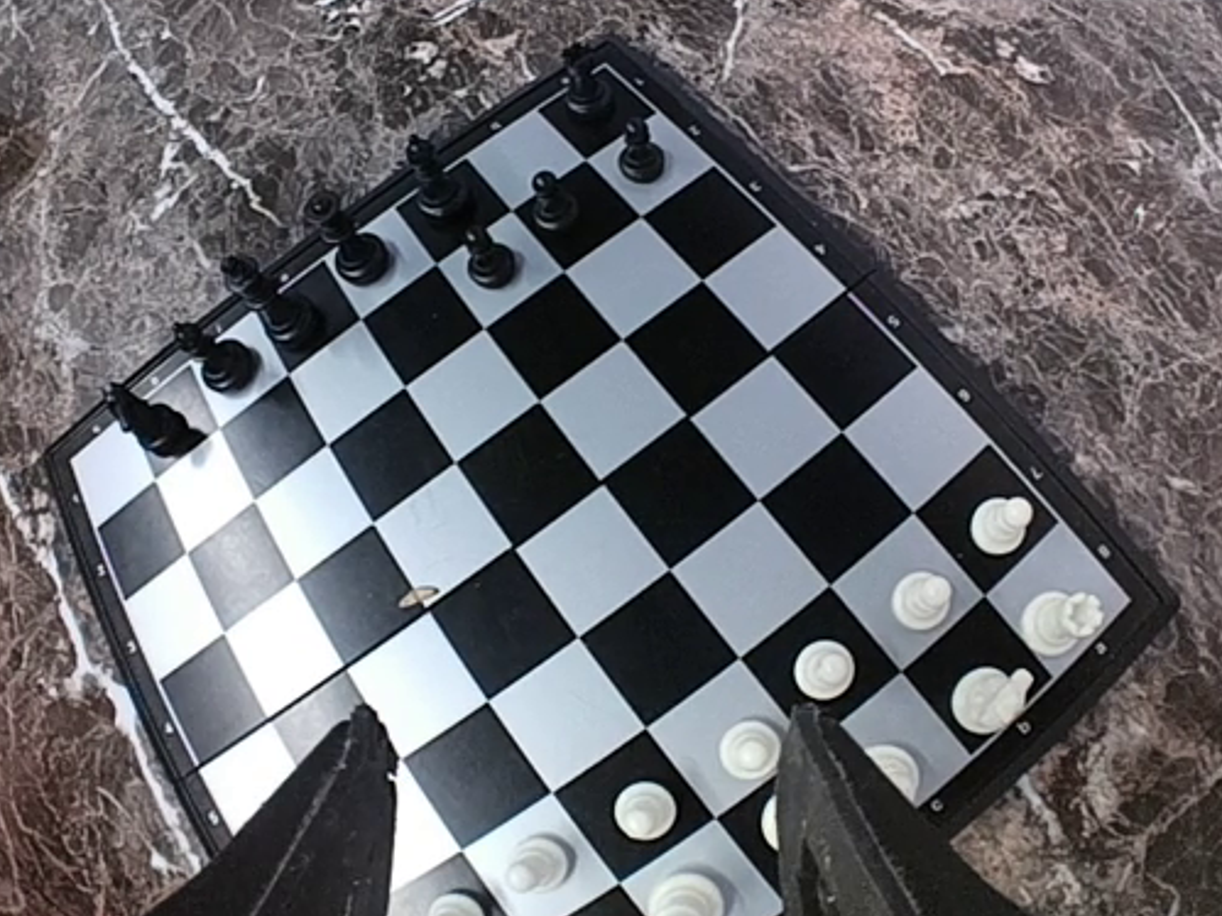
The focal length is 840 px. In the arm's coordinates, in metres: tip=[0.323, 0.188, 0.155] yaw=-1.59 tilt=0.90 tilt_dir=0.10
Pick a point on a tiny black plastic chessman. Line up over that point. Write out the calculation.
Tiny black plastic chessman: at (493, 263)
Where the gripper would land: (656, 735)
Gap right in the picture ≈ -0.048 m
Gap up in the picture ≈ 0.145 m
Picture right, in the arm's axes = (cos(yaw), sin(yaw)) = (cos(-1.59), sin(-1.59)) = (-0.019, -1.000)
Picture up, in the arm's axes = (-sin(yaw), cos(yaw)) = (1.000, -0.019)
Move = gap right × picture right + gap up × picture up = -0.048 × (-0.019, -1.000) + 0.145 × (1.000, -0.019) = (0.146, 0.045) m
Goal = tip + move = (0.323, 0.188) + (0.146, 0.045) = (0.469, 0.233) m
Length of the move = √(0.146² + 0.045²) = 0.153 m
Lined up to begin with (within 0.02 m)? 0.153 ≥ 0.02, so no
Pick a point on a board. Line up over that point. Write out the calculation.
Board: at (547, 518)
Where the gripper would land: (656, 735)
Gap right in the picture ≈ -0.030 m
Gap up in the picture ≈ 0.062 m
Picture right, in the arm's axes = (cos(yaw), sin(yaw)) = (cos(-1.59), sin(-1.59)) = (-0.019, -1.000)
Picture up, in the arm's axes = (-sin(yaw), cos(yaw)) = (1.000, -0.019)
Move = gap right × picture right + gap up × picture up = -0.030 × (-0.019, -1.000) + 0.062 × (1.000, -0.019) = (0.063, 0.029) m
Goal = tip + move = (0.323, 0.188) + (0.063, 0.029) = (0.386, 0.217) m
Length of the move = √(0.063² + 0.029²) = 0.069 m
Lined up to begin with (within 0.02 m)? 0.069 ≥ 0.02, so no
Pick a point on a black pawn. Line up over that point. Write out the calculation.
Black pawn: at (226, 361)
Where the gripper would land: (656, 735)
Gap right in the picture ≈ -0.141 m
Gap up in the picture ≈ 0.115 m
Picture right, in the arm's axes = (cos(yaw), sin(yaw)) = (cos(-1.59), sin(-1.59)) = (-0.019, -1.000)
Picture up, in the arm's axes = (-sin(yaw), cos(yaw)) = (1.000, -0.019)
Move = gap right × picture right + gap up × picture up = -0.141 × (-0.019, -1.000) + 0.115 × (1.000, -0.019) = (0.118, 0.139) m
Goal = tip + move = (0.323, 0.188) + (0.118, 0.139) = (0.441, 0.327) m
Length of the move = √(0.118² + 0.139²) = 0.182 m
Lined up to begin with (within 0.02 m)? 0.182 ≥ 0.02, so no
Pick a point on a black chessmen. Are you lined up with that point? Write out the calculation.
Black chessmen: at (363, 255)
Where the gripper would land: (656, 735)
Gap right in the picture ≈ -0.094 m
Gap up in the picture ≈ 0.152 m
Picture right, in the arm's axes = (cos(yaw), sin(yaw)) = (cos(-1.59), sin(-1.59)) = (-0.019, -1.000)
Picture up, in the arm's axes = (-sin(yaw), cos(yaw)) = (1.000, -0.019)
Move = gap right × picture right + gap up × picture up = -0.094 × (-0.019, -1.000) + 0.152 × (1.000, -0.019) = (0.154, 0.091) m
Goal = tip + move = (0.323, 0.188) + (0.154, 0.091) = (0.477, 0.279) m
Length of the move = √(0.154² + 0.091²) = 0.179 m
Lined up (within 0.02 m)? 0.179 ≥ 0.02, so no
